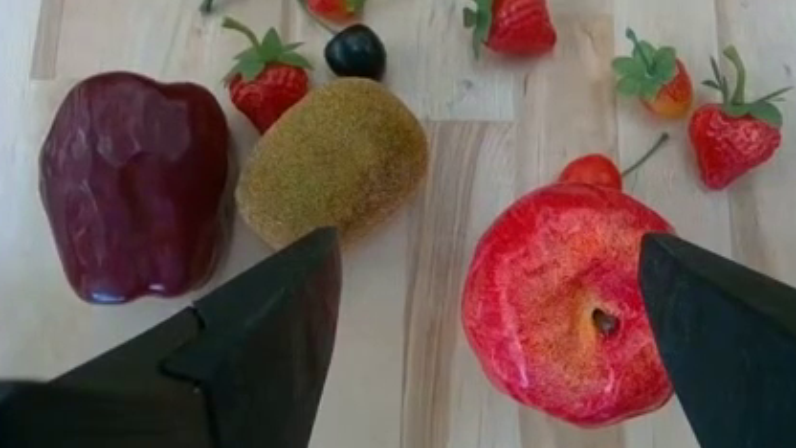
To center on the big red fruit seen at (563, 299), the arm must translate right.
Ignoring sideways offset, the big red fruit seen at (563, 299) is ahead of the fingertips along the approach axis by 6.1 cm.
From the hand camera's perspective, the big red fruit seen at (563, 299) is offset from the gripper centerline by 4.9 cm down.
